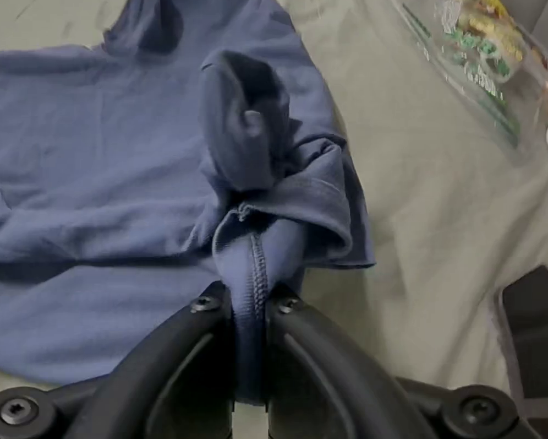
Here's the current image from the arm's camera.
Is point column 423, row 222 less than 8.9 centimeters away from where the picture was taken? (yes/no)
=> no
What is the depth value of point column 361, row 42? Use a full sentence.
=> The z-distance from the camera to point column 361, row 42 is 0.303 meters.
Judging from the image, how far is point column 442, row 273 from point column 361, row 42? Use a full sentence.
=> Between point column 442, row 273 and point column 361, row 42, the distance is 0.257 meters.
